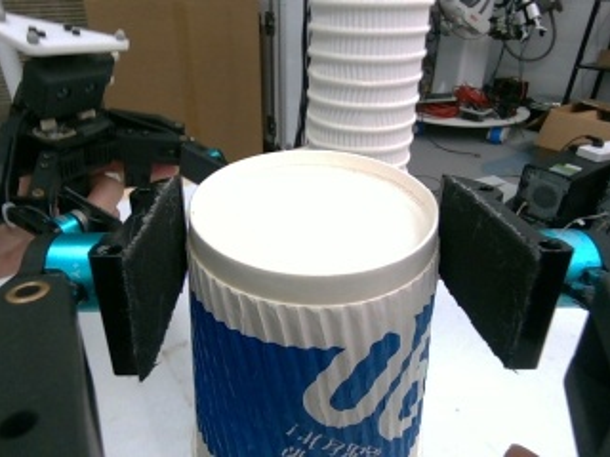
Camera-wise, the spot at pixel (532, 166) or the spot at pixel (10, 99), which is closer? spot at pixel (532, 166)
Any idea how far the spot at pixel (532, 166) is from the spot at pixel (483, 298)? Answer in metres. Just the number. 1.63
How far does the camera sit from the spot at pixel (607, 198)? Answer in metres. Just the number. 1.50
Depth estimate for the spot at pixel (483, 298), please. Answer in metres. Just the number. 0.09
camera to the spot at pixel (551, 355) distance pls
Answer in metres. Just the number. 0.36
